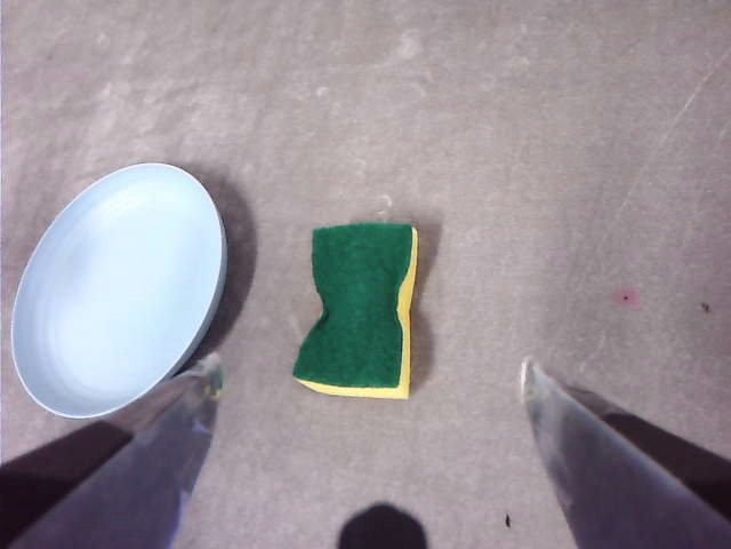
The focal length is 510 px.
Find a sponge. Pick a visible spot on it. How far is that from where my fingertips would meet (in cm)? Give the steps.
Where the fingertips would meet: pixel (374, 372), depth ≈ 13.4 cm
Sponge: pixel (356, 307), depth ≈ 30.2 cm
Ahead = object depth − fingertip depth = 30.2 − 13.4 = 16.8 cm
Right of the fingertips ≈ -1.0 cm
Down from the fingertips ≈ -0.6 cm
Straight-line distance = √(ahead² + right² + down²) = √(16.8² + (-1.0)² + (-0.6)²) = 16.8 cm
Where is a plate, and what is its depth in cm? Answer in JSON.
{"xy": [118, 287], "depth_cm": 41.4}
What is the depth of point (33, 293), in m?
0.419
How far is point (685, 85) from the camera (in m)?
0.309
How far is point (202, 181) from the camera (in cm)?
43.1
